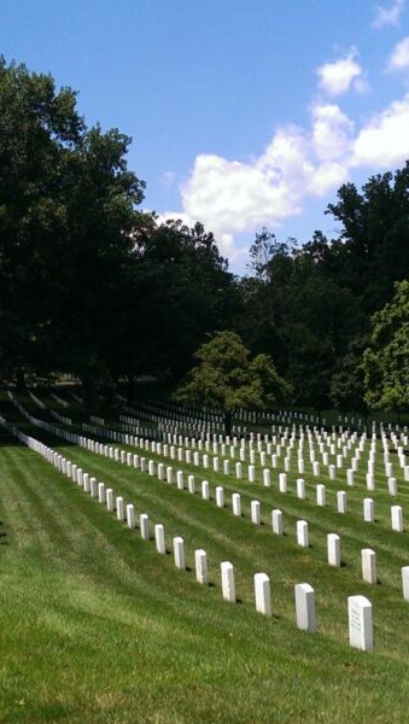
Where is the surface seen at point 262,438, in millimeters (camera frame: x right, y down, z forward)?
(3174, 4221, 43347)

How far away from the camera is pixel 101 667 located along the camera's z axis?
236 inches

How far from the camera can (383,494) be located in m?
22.4

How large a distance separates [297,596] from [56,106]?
4296cm

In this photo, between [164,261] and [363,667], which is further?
[164,261]

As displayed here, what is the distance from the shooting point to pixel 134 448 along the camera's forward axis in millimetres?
37986

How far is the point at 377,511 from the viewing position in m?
19.7

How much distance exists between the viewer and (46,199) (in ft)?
140

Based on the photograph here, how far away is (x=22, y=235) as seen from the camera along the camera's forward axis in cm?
4201

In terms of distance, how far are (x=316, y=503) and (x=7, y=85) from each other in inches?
1255

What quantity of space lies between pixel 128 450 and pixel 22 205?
49.6 feet

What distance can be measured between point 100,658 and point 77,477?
2048cm

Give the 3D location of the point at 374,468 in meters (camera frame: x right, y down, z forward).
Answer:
(6.04, 3.80, 28.05)

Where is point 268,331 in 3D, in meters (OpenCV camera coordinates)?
(5.53, -2.61, 69.19)

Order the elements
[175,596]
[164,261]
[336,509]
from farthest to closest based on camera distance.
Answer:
[164,261] → [336,509] → [175,596]

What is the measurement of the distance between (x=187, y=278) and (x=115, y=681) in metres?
66.6

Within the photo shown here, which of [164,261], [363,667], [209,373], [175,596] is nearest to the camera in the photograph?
[363,667]

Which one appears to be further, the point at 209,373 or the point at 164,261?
the point at 164,261

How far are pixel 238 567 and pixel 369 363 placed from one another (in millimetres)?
26288

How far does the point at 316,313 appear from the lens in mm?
57045

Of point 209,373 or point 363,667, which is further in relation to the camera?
point 209,373

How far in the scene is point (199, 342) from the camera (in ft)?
217

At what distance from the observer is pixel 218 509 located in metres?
20.4
